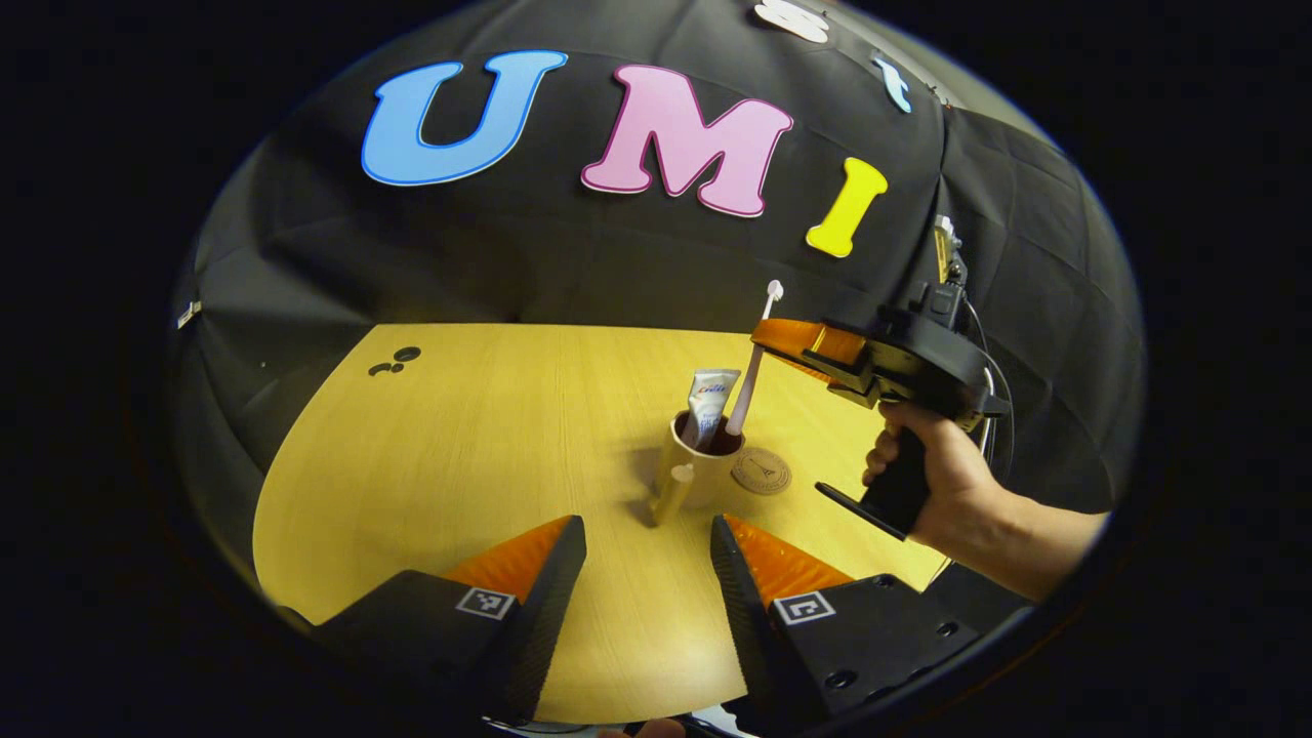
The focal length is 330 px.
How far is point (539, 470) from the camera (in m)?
0.34
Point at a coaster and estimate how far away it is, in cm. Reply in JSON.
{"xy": [763, 473], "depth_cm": 39.8}
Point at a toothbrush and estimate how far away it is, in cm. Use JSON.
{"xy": [735, 426], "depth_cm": 29.2}
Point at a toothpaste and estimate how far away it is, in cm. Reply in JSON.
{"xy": [712, 380], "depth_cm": 29.8}
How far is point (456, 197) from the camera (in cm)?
39.2
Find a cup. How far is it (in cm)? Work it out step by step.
Location: (712, 483)
Endpoints: (662, 452), (731, 467)
Apparent span = sqrt((731 - 662)**2 + (467 - 452)**2) = 71 px
Actual span ~ 7.0 cm
Distance = focal length * actual span / apparent span = 330 * 7.0 / 71 = 32.5 cm
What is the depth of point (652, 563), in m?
0.27
